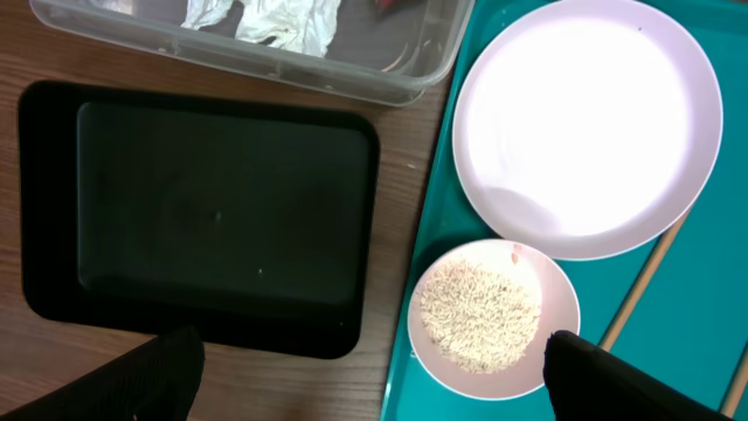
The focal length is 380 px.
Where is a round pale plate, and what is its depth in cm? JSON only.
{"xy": [588, 129], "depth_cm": 28.7}
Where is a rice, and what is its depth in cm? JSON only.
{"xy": [479, 299], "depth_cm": 30.0}
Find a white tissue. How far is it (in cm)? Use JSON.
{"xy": [292, 23], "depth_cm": 27.4}
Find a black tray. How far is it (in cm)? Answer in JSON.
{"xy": [199, 197], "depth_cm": 31.8}
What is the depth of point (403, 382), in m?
0.330
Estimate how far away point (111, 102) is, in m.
0.309
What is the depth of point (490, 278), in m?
0.302
